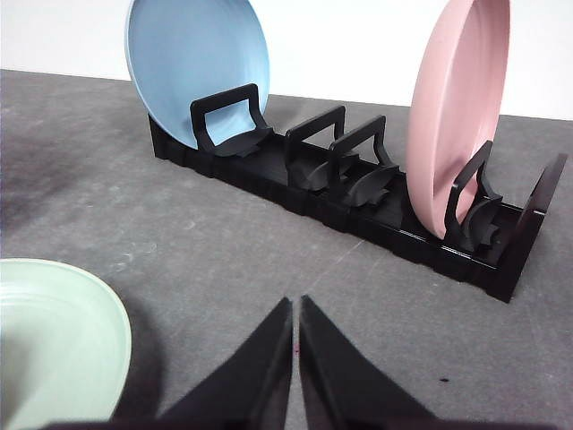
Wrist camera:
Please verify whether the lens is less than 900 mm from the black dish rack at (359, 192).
yep
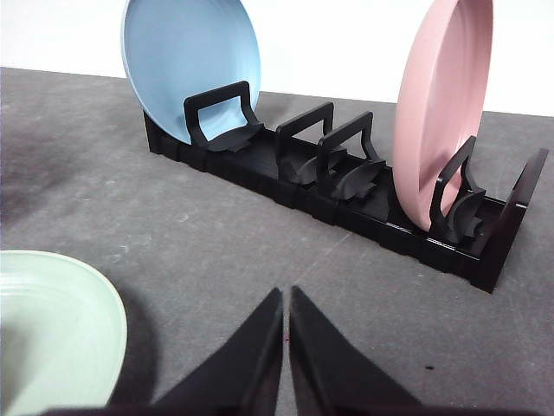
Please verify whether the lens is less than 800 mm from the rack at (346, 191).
yep
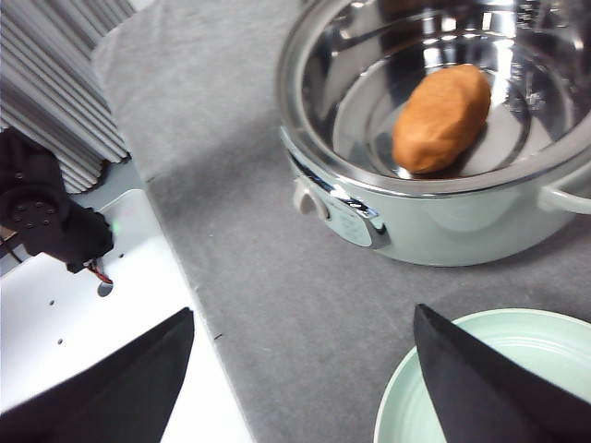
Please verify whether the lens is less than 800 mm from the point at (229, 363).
yep
